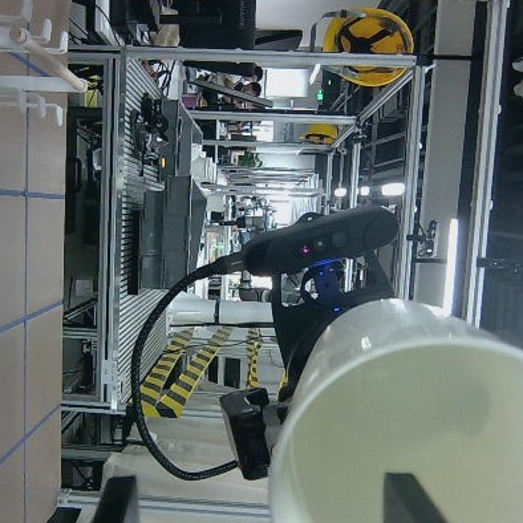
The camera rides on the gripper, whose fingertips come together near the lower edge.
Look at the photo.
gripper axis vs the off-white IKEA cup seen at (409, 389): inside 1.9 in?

no

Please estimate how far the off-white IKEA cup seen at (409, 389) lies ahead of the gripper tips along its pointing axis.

9.3 cm

